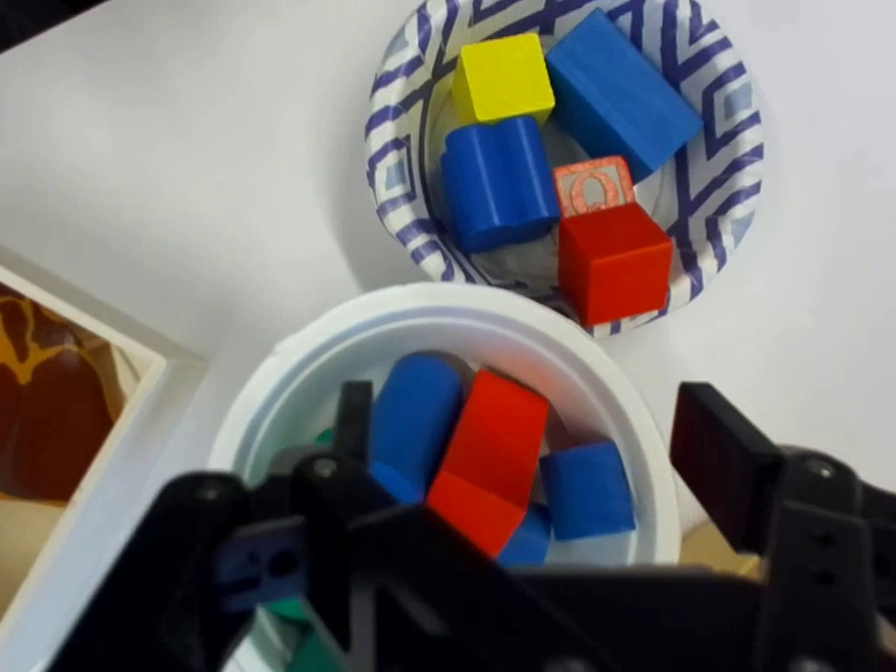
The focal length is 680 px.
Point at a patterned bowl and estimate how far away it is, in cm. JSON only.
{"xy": [730, 105], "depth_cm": 26.3}
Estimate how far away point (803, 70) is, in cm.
30.2
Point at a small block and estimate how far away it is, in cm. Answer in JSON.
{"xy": [595, 186], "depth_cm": 25.9}
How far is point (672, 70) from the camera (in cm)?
27.5
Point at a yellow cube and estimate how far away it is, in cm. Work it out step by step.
Position in the image: (503, 81)
Endpoints: (451, 94), (548, 76)
Span in the image = √((548 − 451)² + (94 − 76)²) = 99 px
Actual span ≈ 3.8 cm
Depth = focal length × actual span / span in the image = 680 × 3.8 / 99 = 26.1 cm
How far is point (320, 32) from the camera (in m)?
0.288
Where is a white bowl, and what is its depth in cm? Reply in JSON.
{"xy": [446, 296], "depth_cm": 22.0}
